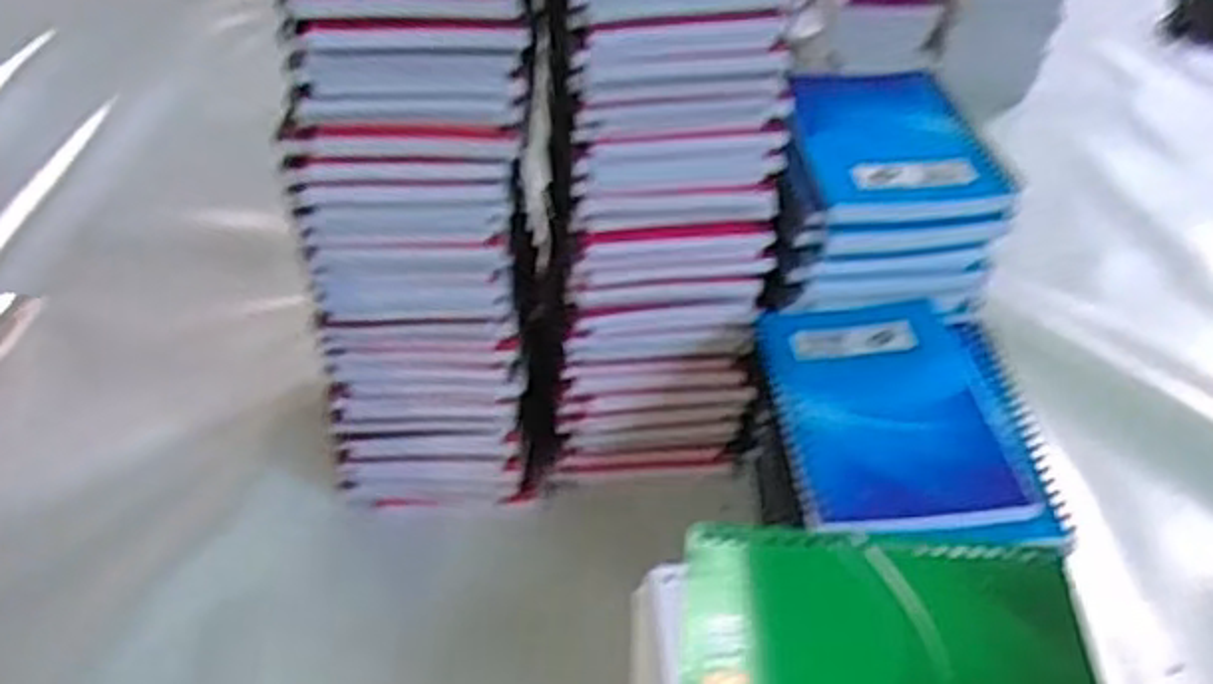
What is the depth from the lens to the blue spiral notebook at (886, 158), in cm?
51.9
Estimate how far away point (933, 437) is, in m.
0.45
